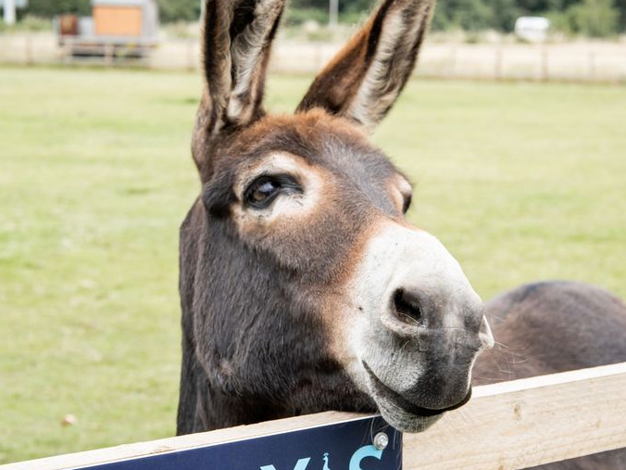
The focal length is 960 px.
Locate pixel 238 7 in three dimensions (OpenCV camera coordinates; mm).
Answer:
(-180, -547, 2320)

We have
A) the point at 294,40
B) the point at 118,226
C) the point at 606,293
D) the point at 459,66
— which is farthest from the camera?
the point at 294,40

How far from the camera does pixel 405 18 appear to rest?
2610 mm

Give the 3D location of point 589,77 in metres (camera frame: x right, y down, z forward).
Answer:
(11.25, -6.41, 39.44)

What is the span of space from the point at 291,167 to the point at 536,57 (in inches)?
1717

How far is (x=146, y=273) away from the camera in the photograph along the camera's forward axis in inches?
377

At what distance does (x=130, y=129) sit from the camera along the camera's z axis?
2035 cm

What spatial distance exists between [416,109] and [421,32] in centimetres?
2404

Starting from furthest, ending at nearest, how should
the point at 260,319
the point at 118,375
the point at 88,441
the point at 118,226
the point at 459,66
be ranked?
the point at 459,66 → the point at 118,226 → the point at 118,375 → the point at 88,441 → the point at 260,319

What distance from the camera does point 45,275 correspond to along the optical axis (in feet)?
30.9

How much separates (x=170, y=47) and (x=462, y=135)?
26559 millimetres

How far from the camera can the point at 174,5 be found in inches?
2993

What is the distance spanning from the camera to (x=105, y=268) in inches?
382

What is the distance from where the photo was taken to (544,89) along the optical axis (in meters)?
35.1

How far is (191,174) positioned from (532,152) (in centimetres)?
697

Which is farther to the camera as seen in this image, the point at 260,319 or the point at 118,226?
the point at 118,226

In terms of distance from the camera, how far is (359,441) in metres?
1.86

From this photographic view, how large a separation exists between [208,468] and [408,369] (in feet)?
1.32

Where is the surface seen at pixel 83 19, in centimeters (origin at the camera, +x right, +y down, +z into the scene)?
(-1232, -1160, 5155)

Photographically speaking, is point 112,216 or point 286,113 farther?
point 112,216

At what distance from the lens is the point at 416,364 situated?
175cm

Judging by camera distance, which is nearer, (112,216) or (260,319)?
(260,319)

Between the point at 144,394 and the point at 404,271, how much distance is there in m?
5.10
